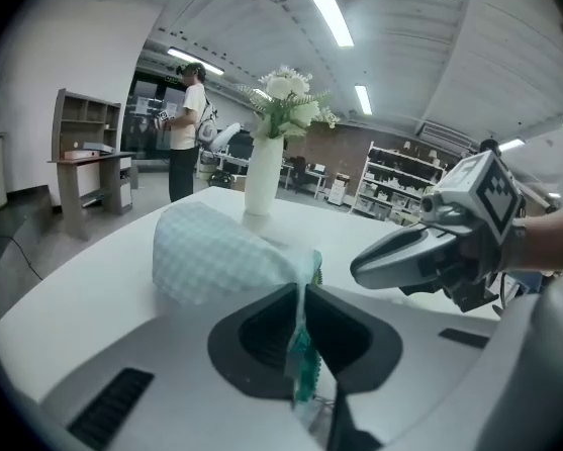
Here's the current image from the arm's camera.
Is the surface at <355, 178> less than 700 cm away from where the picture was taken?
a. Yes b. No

a

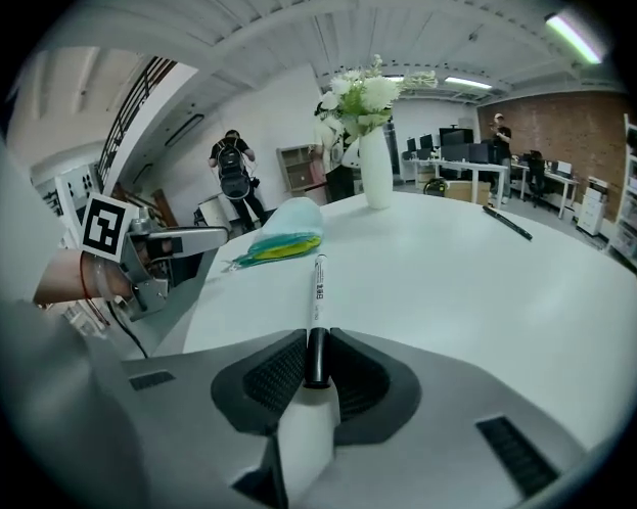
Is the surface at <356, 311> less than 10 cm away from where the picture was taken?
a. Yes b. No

b

